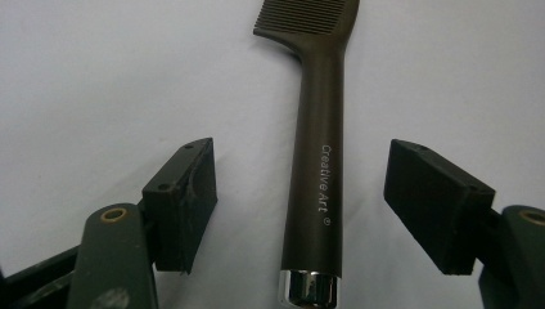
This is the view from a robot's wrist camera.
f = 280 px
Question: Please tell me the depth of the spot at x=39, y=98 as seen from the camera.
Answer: 4.3 in.

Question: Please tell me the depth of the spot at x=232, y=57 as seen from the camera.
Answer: 5.3 in.

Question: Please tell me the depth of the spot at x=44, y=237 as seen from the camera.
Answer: 3.6 in.

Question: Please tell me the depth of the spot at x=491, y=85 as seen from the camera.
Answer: 6.2 in.

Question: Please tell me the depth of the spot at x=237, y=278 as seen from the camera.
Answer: 3.8 in.

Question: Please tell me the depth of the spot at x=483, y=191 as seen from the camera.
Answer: 2.5 in.

